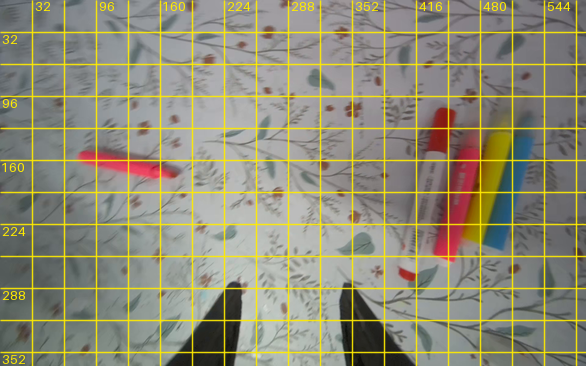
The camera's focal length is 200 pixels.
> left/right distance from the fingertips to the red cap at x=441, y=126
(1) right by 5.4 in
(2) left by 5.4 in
(1) right by 5.4 in
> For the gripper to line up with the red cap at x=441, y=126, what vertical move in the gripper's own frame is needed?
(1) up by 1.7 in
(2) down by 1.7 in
(1) up by 1.7 in
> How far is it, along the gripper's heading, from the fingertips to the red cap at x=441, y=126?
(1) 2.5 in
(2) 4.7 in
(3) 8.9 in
(2) 4.7 in
